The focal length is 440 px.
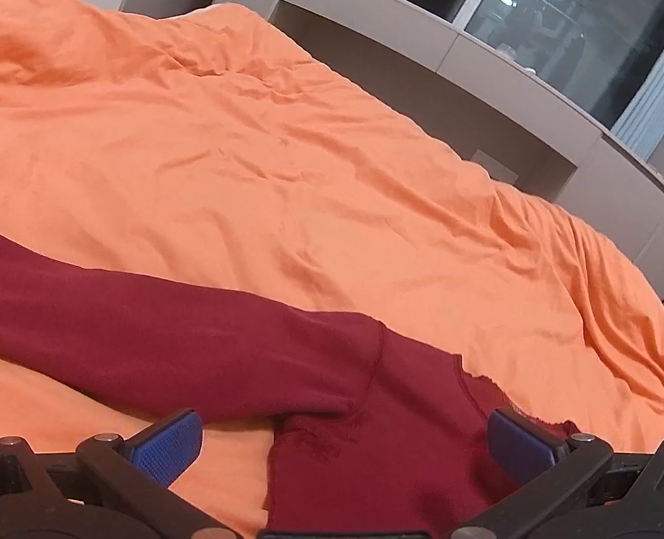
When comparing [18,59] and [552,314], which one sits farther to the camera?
[552,314]

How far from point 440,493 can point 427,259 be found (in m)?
0.39

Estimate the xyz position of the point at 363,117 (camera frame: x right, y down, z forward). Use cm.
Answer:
(7.1, -34.6, 96.4)

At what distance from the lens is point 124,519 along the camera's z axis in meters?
0.06

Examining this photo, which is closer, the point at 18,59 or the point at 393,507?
the point at 393,507

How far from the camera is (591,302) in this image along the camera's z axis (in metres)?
0.76

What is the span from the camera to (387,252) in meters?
0.60

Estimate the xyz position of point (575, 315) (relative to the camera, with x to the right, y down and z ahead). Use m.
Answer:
(0.457, 0.079, 0.740)

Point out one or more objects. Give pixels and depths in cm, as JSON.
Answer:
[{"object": "orange duvet", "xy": [280, 162], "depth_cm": 68.8}]

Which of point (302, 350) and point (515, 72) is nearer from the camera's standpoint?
point (302, 350)

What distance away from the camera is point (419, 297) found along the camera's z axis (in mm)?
532

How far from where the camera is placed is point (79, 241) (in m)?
0.33

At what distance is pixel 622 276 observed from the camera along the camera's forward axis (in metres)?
0.77

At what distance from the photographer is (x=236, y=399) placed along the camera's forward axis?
0.28m

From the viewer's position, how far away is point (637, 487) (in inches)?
2.43

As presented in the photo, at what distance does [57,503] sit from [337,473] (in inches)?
9.57

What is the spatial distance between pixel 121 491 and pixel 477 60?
1735mm

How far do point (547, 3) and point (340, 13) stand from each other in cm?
136.8
